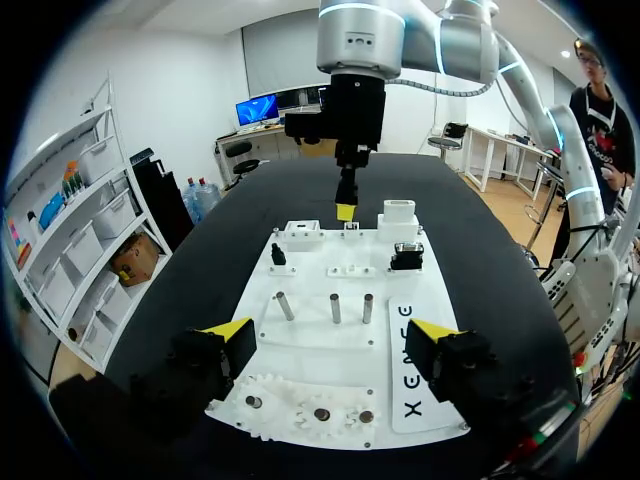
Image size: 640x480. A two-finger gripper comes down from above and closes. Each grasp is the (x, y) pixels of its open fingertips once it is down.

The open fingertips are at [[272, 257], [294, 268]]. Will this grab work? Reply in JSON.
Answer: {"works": true}

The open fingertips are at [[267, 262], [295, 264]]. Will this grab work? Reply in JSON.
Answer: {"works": true}

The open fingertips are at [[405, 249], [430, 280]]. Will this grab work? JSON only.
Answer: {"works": true}

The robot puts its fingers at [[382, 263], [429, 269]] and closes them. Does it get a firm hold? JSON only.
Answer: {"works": true}

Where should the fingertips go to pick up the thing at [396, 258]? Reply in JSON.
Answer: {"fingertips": [[393, 253], [419, 278]]}

